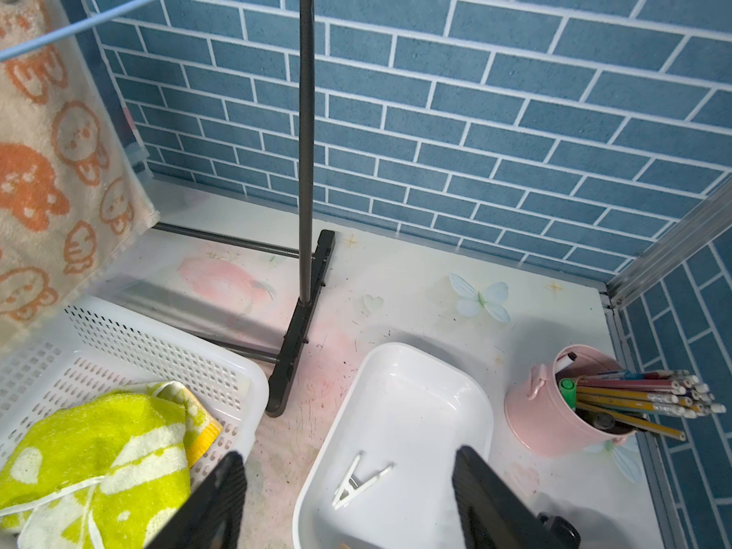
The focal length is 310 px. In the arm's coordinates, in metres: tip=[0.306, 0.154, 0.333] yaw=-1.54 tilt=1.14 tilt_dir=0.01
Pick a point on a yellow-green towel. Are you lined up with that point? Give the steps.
Yellow-green towel: pixel (91, 485)
Where the gripper would land if lowered straight down: (333, 525)
Offset right in the picture ≈ -0.247 m
Offset up in the picture ≈ 0.026 m
Picture right, in the arm's axes = (cos(yaw), sin(yaw)) = (cos(-1.54), sin(-1.54)) = (0.031, -1.000)
Picture up, in the arm's axes = (-sin(yaw), cos(yaw)) = (1.000, 0.031)
Move = offset right * picture right + offset up * picture up = -0.247 * (0.031, -1.000) + 0.026 * (1.000, 0.031) = (0.018, 0.248) m
Goal = tip + move = (0.306, 0.154) + (0.018, 0.248) = (0.324, 0.402) m
Distance to move = sqrt(0.018^2 + 0.248^2) = 0.249 m
Lined up (within 0.02 m)? 0.249 >= 0.02, so no
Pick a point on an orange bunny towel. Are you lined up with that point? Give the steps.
Orange bunny towel: pixel (24, 202)
Where the gripper would land if lowered straight down: (333, 525)
Offset right in the picture ≈ -0.285 m
Offset up in the picture ≈ 0.204 m
Picture right, in the arm's axes = (cos(yaw), sin(yaw)) = (cos(-1.54), sin(-1.54)) = (0.031, -1.000)
Picture up, in the arm's axes = (-sin(yaw), cos(yaw)) = (1.000, 0.031)
Move = offset right * picture right + offset up * picture up = -0.285 * (0.031, -1.000) + 0.204 * (1.000, 0.031) = (0.195, 0.291) m
Goal = tip + move = (0.306, 0.154) + (0.195, 0.291) = (0.501, 0.445) m
Distance to move = sqrt(0.195^2 + 0.291^2) = 0.350 m
Lined up (within 0.02 m)? 0.350 >= 0.02, so no
